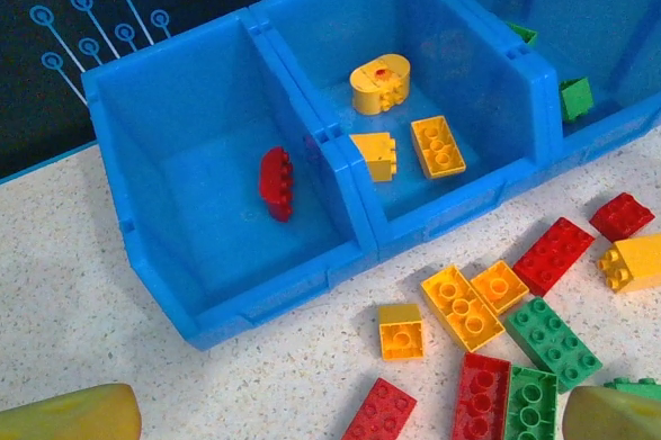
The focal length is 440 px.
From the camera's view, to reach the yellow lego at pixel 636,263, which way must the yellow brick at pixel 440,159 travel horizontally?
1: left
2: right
2
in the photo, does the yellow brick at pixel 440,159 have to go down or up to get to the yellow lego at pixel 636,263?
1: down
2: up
1
